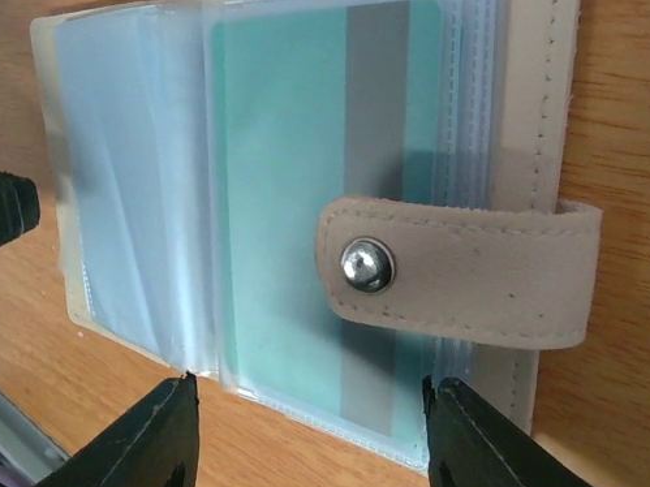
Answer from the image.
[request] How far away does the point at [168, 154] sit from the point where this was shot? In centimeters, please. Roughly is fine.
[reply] The depth is 13 cm.
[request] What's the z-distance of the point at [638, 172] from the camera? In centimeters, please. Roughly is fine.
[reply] About 8 cm from the camera.
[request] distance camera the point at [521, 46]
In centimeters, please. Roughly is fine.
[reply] The camera is 8 cm from the point at [521, 46].
